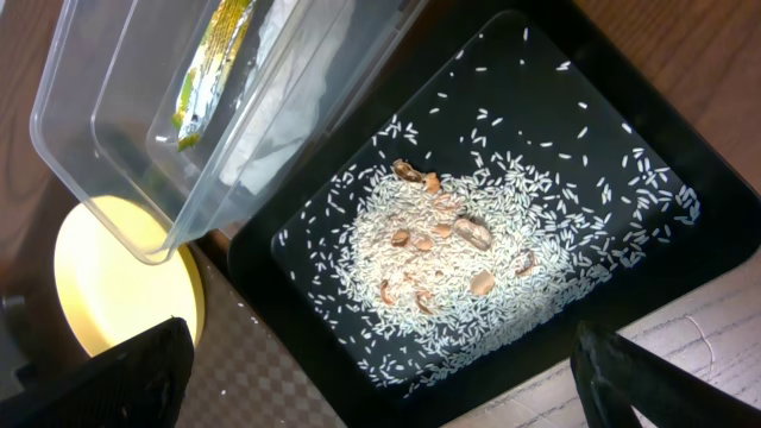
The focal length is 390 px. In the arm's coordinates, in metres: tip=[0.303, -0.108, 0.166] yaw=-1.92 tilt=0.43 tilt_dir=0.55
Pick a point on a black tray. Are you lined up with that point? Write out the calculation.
Black tray: at (709, 249)
Going straight down, the gripper lands at: (467, 226)
Gap right in the image ~ 0.127 m
Gap up in the image ~ -0.002 m
Image right, in the arm's axes = (cos(yaw), sin(yaw)) = (cos(-1.92), sin(-1.92)) = (-0.342, -0.940)
Image up, in the arm's axes = (-sin(yaw), cos(yaw)) = (0.940, -0.342)
Move = gap right * image right + gap up * image up = 0.127 * (-0.342, -0.940) + (-0.002) * (0.940, -0.342) = (-0.045, -0.119) m
New position = tip + move = (0.303, -0.108) + (-0.045, -0.119) = (0.258, -0.227) m
Distance to move = sqrt((-0.045)**2 + (-0.119)**2) = 0.127 m
Lined up (within 0.02 m)? 0.127 >= 0.02, so no
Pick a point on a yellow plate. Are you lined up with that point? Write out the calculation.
Yellow plate: at (123, 295)
Going straight down, the gripper lands at: (467, 226)
Gap right in the image ~ -0.330 m
Gap up in the image ~ -0.094 m
Image right, in the arm's axes = (cos(yaw), sin(yaw)) = (cos(-1.92), sin(-1.92)) = (-0.342, -0.940)
Image up, in the arm's axes = (-sin(yaw), cos(yaw)) = (0.940, -0.342)
Move = gap right * image right + gap up * image up = -0.330 * (-0.342, -0.940) + (-0.094) * (0.940, -0.342) = (0.025, 0.342) m
New position = tip + move = (0.303, -0.108) + (0.025, 0.342) = (0.328, 0.234) m
Distance to move = sqrt(0.025**2 + 0.342**2) = 0.343 m
Lined up (within 0.02 m)? 0.343 >= 0.02, so no
